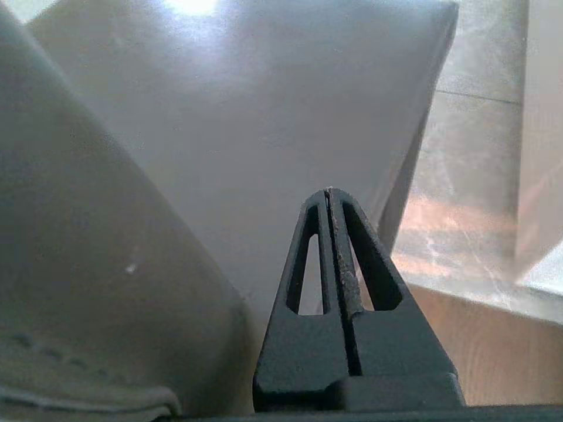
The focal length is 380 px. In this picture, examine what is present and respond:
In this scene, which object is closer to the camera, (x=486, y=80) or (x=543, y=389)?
(x=543, y=389)

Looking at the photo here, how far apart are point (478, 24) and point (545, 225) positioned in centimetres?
88.0

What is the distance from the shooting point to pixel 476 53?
109.8cm

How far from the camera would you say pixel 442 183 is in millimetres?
877

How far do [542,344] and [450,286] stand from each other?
0.605 ft

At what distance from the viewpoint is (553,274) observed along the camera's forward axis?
2.023ft

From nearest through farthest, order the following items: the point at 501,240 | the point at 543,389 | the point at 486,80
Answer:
the point at 543,389
the point at 501,240
the point at 486,80

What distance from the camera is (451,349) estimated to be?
68.5cm

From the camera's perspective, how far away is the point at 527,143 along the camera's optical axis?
773 millimetres

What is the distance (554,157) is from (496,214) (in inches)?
9.06

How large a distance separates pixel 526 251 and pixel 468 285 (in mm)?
150

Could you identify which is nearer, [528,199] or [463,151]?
[528,199]

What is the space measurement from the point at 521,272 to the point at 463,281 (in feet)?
0.458

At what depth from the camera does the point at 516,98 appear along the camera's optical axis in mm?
981

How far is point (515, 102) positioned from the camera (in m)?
0.974

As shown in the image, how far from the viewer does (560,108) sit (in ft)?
2.073

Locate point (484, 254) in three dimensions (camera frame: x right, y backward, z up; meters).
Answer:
(0.428, -0.771, -0.091)

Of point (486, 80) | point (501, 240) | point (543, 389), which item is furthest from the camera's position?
point (486, 80)

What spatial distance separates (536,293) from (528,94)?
47.9 centimetres

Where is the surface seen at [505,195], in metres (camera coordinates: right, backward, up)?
(0.513, -0.836, 0.036)

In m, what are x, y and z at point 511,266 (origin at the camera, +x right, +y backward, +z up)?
(0.472, -0.748, -0.114)

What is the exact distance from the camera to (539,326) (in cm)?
68.3

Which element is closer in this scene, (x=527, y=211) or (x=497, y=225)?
(x=527, y=211)
